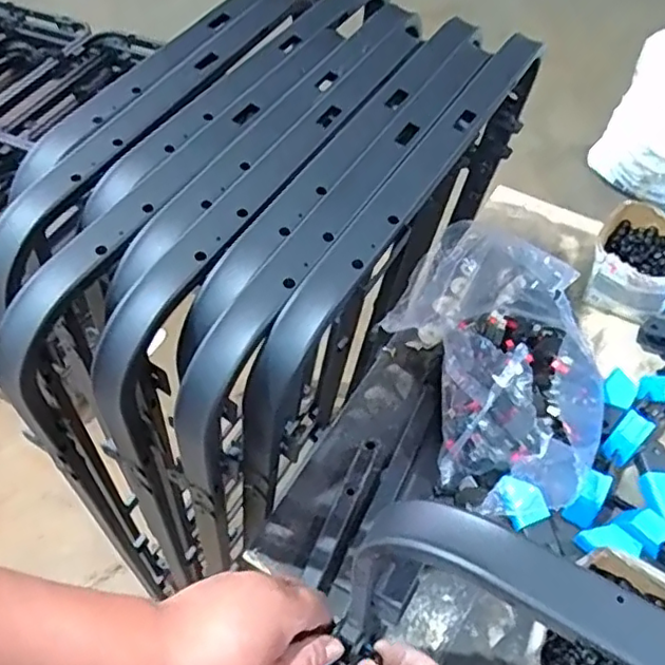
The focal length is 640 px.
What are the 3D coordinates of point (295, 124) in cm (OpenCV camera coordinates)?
(-3.2, -17.8, 54.6)

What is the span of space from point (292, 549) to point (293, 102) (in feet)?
1.38

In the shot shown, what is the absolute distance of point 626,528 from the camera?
0.60 m

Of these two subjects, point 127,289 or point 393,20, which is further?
point 393,20

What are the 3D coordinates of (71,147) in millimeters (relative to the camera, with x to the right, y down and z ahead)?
(-217, -154, 530)

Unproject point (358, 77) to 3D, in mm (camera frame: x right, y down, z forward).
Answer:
(24, -235, 589)

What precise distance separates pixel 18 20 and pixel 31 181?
75.82 inches

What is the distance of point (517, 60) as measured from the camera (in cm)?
59.7

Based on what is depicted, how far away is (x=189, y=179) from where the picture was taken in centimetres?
50.5

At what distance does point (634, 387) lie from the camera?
0.70 m

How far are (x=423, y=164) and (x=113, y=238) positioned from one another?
247 mm

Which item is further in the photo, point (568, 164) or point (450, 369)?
point (568, 164)

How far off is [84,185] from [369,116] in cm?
24.5

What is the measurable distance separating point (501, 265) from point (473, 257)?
3.7cm

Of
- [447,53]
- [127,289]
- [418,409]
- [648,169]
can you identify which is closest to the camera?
[127,289]

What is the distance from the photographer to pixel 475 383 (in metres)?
0.64

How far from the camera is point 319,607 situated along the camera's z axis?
0.45 meters

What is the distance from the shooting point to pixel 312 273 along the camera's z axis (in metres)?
0.44

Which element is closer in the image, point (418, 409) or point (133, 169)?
point (133, 169)

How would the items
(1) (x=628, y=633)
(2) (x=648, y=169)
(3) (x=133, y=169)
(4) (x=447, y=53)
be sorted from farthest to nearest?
(2) (x=648, y=169) > (4) (x=447, y=53) > (3) (x=133, y=169) > (1) (x=628, y=633)

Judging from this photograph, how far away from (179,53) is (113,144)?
0.453ft

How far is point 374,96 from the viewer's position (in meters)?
0.57

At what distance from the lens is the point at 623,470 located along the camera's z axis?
2.180 feet
